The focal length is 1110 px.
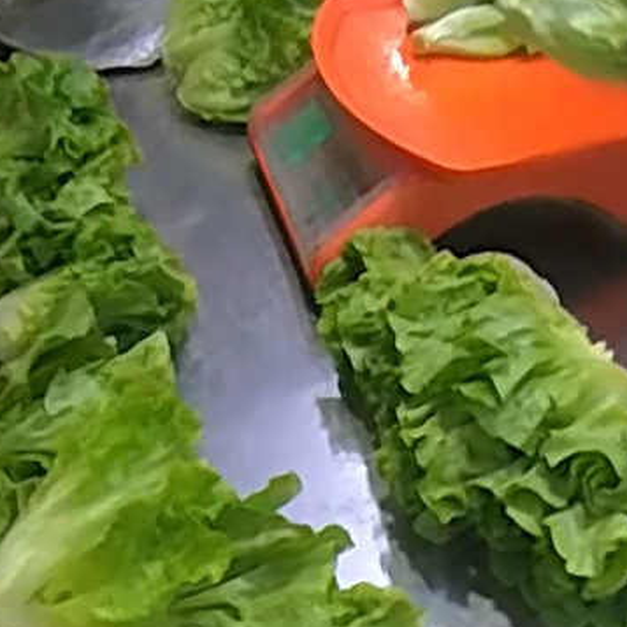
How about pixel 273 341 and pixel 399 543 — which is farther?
pixel 273 341

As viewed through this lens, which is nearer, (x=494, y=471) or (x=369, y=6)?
(x=494, y=471)

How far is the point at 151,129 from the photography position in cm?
110.4

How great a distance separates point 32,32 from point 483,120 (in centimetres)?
63.0

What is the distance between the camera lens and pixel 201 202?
95.4 centimetres

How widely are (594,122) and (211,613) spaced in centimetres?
52.6

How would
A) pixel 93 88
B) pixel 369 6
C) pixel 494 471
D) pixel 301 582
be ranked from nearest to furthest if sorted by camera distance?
pixel 301 582, pixel 494 471, pixel 93 88, pixel 369 6

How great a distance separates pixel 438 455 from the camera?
0.603 m

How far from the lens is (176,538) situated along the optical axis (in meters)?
0.515

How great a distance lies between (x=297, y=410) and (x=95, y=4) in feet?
2.285

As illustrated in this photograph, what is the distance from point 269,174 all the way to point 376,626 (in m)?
0.513

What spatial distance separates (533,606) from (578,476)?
9.1cm

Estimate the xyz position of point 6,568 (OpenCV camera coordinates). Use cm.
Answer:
(-15.2, 12.6, 55.1)

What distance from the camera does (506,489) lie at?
592 millimetres

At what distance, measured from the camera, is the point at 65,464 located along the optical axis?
1.919 ft

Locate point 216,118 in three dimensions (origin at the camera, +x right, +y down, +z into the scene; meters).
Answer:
(-0.091, -0.184, 1.049)

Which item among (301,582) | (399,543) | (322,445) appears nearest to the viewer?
(301,582)

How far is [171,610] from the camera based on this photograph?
51.3 centimetres

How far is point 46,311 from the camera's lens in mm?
742

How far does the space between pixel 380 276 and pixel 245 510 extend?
29.0 centimetres

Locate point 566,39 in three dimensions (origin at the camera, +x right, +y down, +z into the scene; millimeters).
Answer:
(150, -162, 655)

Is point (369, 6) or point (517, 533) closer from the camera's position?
point (517, 533)

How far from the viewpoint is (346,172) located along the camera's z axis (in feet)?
2.775
